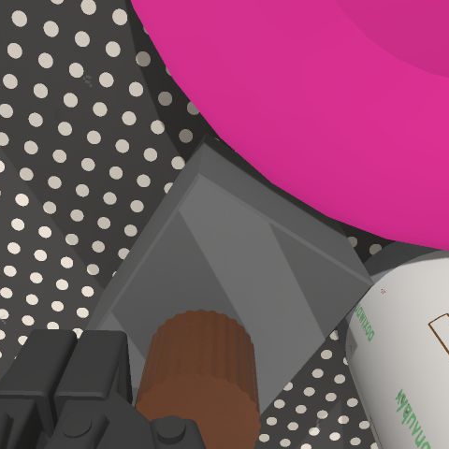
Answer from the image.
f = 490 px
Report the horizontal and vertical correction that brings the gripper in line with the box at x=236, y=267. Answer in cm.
3 cm right / 1 cm up
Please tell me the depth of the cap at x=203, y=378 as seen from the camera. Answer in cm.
10 cm
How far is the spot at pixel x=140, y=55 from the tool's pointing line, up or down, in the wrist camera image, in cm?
6 cm up
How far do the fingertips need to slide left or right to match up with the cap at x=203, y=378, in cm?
3 cm right
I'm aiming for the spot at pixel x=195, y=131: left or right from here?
right
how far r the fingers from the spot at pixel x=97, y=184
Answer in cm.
7 cm
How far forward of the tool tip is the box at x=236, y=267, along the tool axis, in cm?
2 cm
